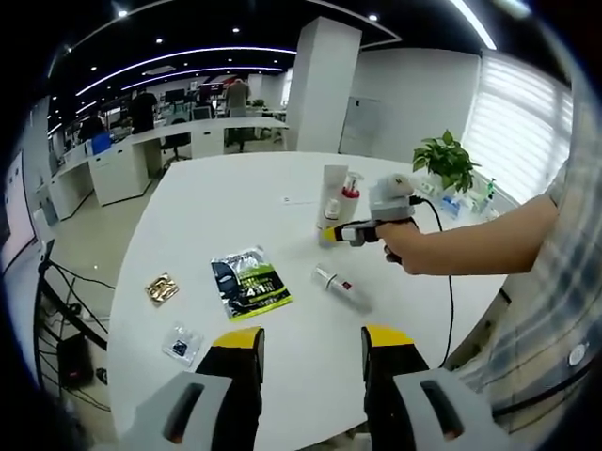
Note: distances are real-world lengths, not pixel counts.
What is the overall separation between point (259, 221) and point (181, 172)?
0.534m

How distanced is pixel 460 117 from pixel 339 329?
8.744 feet

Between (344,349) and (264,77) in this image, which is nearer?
(344,349)

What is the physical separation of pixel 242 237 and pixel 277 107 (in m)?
5.890

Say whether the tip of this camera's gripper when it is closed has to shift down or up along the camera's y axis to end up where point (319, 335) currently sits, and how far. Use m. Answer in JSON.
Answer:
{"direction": "down", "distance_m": 0.107}

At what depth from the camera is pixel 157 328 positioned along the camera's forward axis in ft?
0.758

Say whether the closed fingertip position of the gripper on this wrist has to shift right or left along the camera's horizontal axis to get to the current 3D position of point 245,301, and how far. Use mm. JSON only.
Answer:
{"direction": "left", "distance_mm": 109}

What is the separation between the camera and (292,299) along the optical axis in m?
0.339

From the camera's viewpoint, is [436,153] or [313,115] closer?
[436,153]

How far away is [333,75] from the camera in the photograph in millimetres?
2044

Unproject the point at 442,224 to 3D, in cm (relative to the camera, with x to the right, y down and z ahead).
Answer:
(53.9, -5.6, 67.5)

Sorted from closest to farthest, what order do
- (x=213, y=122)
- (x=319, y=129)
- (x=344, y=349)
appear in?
(x=344, y=349), (x=213, y=122), (x=319, y=129)

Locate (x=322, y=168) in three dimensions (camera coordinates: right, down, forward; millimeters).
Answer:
(59, -327, 899)

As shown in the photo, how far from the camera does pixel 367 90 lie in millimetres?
2629

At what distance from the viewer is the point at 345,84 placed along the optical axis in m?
2.169

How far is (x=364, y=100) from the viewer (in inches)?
107.24

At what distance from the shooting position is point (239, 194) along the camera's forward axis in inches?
23.80

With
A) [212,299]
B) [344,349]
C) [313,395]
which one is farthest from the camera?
[212,299]

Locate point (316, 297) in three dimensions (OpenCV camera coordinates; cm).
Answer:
(1.2, 10.9, 35.1)

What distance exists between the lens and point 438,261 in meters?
0.235

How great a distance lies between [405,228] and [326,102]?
2.784 meters

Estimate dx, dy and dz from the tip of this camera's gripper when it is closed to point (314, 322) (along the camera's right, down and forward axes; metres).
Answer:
(0.011, 0.091, 0.185)

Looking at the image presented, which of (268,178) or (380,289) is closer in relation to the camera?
(380,289)

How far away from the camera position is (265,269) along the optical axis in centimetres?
38.2

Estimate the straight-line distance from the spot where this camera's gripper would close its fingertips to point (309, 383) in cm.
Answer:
18.7

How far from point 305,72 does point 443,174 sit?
94.61 inches

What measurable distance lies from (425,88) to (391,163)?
180.9 cm
